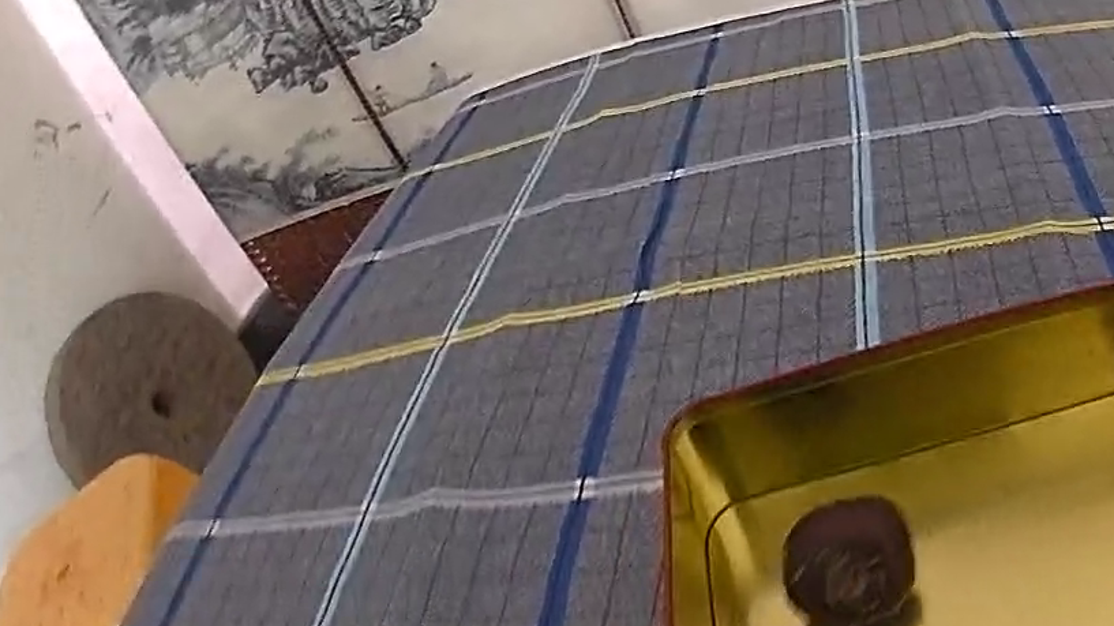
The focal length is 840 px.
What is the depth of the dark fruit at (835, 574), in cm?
23.1
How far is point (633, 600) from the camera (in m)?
0.265
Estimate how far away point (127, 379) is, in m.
1.374
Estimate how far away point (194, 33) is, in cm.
125.0
